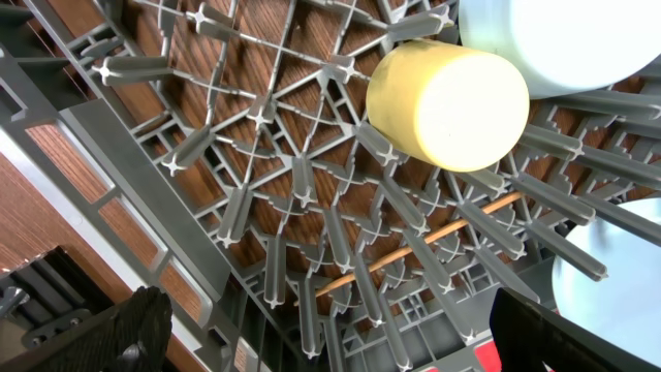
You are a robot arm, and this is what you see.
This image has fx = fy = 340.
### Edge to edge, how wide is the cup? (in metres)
About 0.057 meters.

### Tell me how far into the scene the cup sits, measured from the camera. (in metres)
About 0.155 meters.

